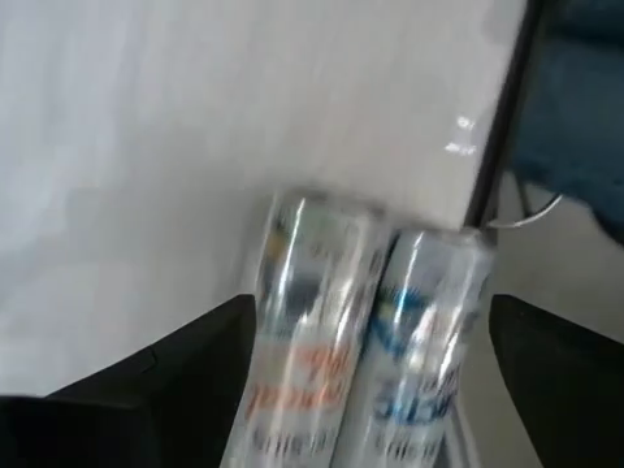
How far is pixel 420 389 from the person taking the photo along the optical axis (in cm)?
19.0

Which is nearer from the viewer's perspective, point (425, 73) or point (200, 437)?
point (200, 437)

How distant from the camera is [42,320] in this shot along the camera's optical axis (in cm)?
18.1

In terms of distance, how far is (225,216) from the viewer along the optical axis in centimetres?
20.0

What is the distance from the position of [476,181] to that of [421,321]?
0.106m

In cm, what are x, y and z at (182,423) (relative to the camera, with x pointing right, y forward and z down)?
(-2.1, 6.7, 3.0)

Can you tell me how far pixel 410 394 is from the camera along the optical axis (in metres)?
0.188

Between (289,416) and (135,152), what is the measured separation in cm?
13.1

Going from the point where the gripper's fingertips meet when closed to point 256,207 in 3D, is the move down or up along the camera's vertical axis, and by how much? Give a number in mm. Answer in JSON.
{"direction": "up", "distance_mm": 33}

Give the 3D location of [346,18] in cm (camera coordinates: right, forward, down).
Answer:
(1.7, 20.3, -10.4)

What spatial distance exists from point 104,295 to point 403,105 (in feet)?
0.564

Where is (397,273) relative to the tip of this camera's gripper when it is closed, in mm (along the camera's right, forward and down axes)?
(21, 71, -3)

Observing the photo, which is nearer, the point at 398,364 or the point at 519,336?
the point at 519,336

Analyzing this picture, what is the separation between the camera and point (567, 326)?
82 millimetres

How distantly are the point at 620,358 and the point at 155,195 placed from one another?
175 mm

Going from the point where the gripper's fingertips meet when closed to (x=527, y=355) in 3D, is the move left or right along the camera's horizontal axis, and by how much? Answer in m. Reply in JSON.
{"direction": "right", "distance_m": 0.030}

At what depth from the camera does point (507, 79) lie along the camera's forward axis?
0.241m

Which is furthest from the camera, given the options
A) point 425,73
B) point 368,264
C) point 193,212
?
point 425,73

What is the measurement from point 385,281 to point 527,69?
16.2 cm

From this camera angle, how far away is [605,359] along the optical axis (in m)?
0.067

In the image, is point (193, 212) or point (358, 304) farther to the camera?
point (193, 212)

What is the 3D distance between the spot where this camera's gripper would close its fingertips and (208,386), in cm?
4.7

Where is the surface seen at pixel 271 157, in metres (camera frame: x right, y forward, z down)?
(-0.019, 0.202, -0.036)

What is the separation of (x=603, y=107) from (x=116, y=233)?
1.685ft

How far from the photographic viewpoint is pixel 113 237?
0.608ft

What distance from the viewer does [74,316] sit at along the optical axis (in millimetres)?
185

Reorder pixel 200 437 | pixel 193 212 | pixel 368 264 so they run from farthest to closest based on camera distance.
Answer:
pixel 193 212 > pixel 368 264 > pixel 200 437
